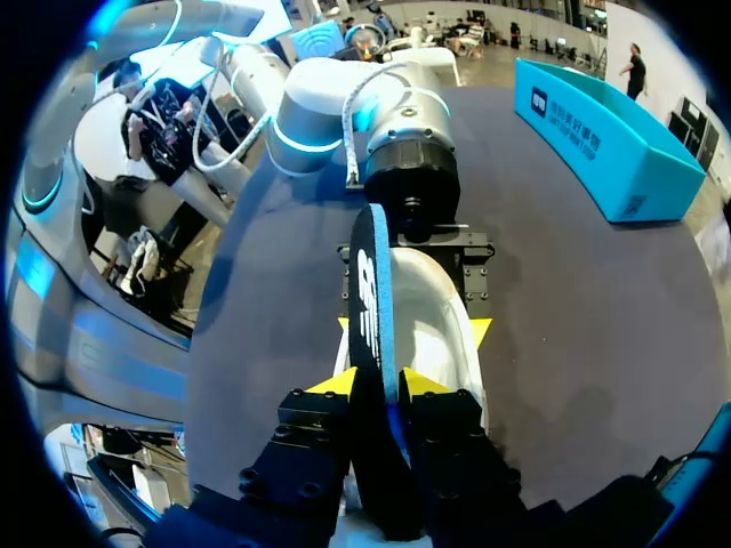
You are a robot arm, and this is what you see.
Q: Q: distance between the point at (198, 198) and the point at (384, 82)?
A: 149.9 cm
B: 213.2 cm
C: 303.1 cm
D: 431.0 cm
A: A
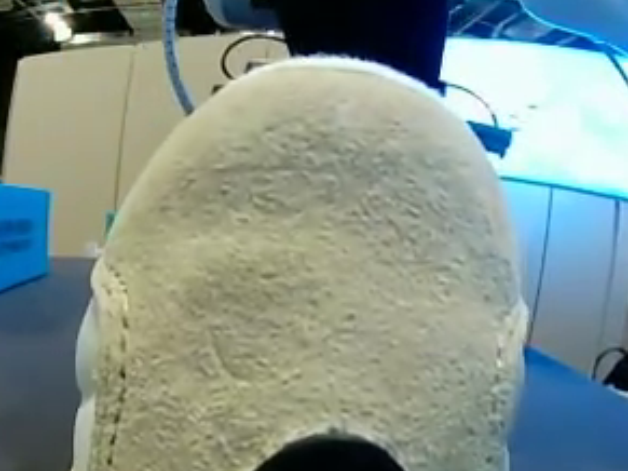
Q: Q: distance between the point at (622, 227) and the point at (596, 258)?
A: 46.8 cm
B: 72.6 cm
A: A
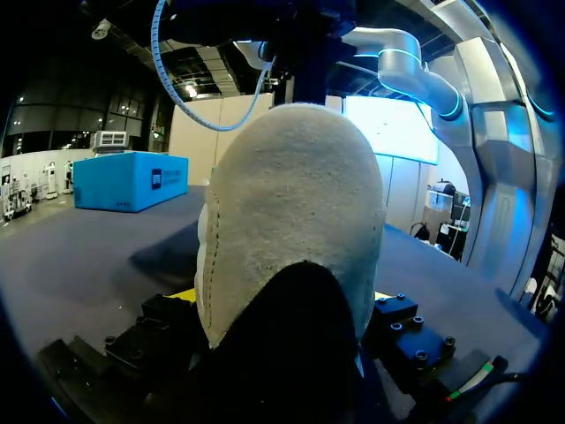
Q: Q: distance between the point at (164, 126) and the point at (197, 142)?
A: 353.7 cm
B: 528.6 cm
A: A
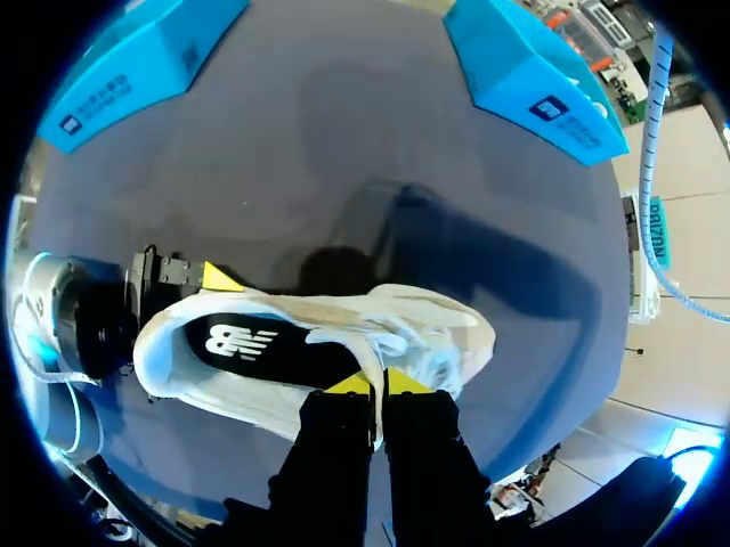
Q: Q: distance between the point at (454, 99) and the point at (508, 196)?
A: 15.9 cm
B: 10.5 cm
A: A
